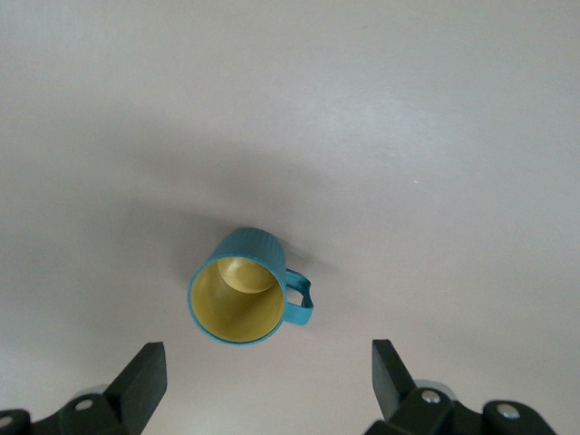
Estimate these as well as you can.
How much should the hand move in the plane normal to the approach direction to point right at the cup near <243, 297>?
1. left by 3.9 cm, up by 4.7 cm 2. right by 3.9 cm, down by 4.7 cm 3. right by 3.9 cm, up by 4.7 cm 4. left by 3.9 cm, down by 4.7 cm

4.

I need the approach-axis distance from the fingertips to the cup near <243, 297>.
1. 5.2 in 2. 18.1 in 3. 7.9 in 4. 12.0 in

3.

